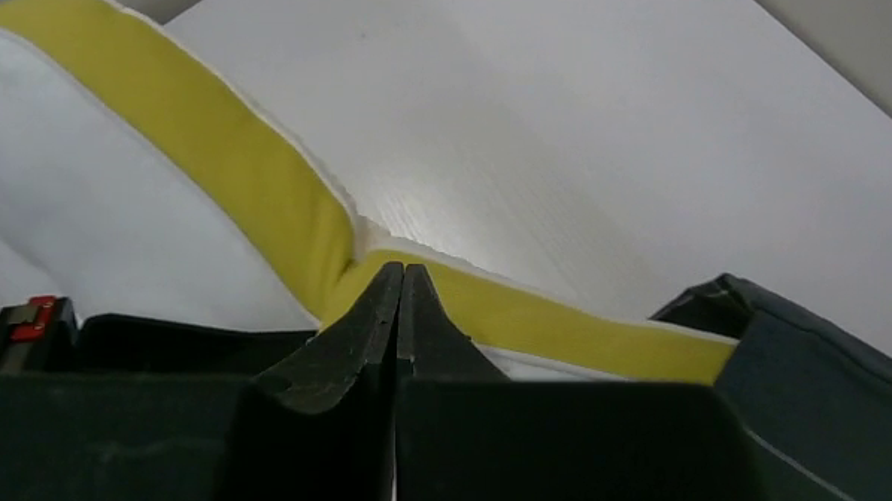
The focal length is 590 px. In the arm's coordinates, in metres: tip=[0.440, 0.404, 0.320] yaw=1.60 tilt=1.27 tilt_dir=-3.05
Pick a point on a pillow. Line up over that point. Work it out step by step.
Pillow: pixel (118, 163)
Where the gripper would land: (499, 382)
Error right in the picture ≈ -0.123 m
Error up in the picture ≈ 0.059 m
Picture right, in the arm's axes = (cos(yaw), sin(yaw)) = (cos(1.60), sin(1.60)) = (-0.029, 1.000)
Picture up, in the arm's axes = (-sin(yaw), cos(yaw)) = (-1.000, -0.029)
Move = error right × picture right + error up × picture up = -0.123 × (-0.029, 1.000) + 0.059 × (-1.000, -0.029) = (-0.055, -0.125) m
Target = tip + move = (0.440, 0.404) + (-0.055, -0.125) = (0.385, 0.279) m
Length of the move = √((-0.055)² + (-0.125)²) = 0.137 m
Lined up before moving (within 0.02 m)? 0.137 ≥ 0.02, so no
